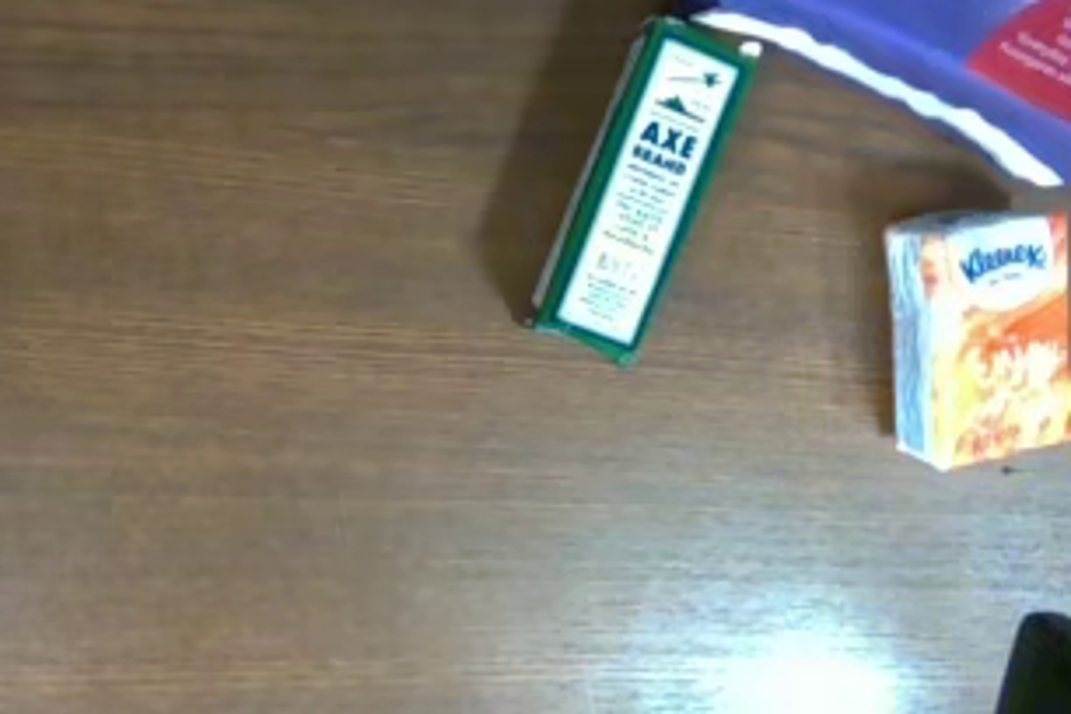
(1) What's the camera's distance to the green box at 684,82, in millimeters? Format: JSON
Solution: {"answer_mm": 317}
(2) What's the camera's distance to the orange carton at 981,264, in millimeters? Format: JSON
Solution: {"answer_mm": 338}
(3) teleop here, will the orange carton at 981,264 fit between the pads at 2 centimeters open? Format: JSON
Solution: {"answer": false}
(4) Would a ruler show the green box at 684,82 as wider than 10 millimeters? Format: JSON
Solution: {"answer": true}
